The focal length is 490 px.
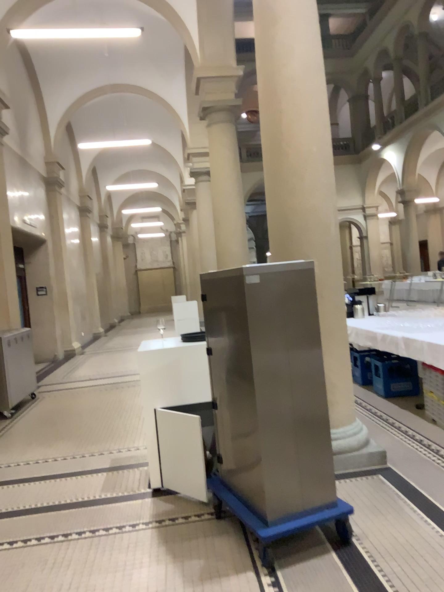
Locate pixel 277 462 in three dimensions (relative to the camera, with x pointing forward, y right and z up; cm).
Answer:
(245, 27, -85)

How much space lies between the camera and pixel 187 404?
3.30m

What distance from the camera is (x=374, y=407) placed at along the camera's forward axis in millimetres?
4754

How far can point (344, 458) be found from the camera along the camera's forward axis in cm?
348

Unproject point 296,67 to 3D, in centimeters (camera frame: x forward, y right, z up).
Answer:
(354, 53, 165)

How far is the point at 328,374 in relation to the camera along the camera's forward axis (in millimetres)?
3551

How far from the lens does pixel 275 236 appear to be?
3611 millimetres

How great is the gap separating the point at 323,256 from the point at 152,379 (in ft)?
4.99

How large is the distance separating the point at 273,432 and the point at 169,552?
2.92ft

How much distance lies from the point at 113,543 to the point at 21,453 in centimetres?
230

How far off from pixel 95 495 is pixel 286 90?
3215mm

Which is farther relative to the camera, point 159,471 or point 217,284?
point 159,471

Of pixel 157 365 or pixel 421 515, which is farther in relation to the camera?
pixel 157 365

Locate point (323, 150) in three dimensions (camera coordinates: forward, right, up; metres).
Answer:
(3.54, 0.73, 1.04)

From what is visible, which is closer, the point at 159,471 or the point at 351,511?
the point at 351,511

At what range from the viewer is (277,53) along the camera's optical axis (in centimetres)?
354

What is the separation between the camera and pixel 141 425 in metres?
4.93

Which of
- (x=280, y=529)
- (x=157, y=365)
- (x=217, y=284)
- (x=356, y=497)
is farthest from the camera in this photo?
(x=157, y=365)

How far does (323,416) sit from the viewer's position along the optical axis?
259 centimetres

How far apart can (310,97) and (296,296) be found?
178 centimetres

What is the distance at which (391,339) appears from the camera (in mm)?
4836

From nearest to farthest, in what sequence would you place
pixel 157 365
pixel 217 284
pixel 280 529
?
1. pixel 280 529
2. pixel 217 284
3. pixel 157 365

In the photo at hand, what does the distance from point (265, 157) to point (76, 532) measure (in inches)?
112
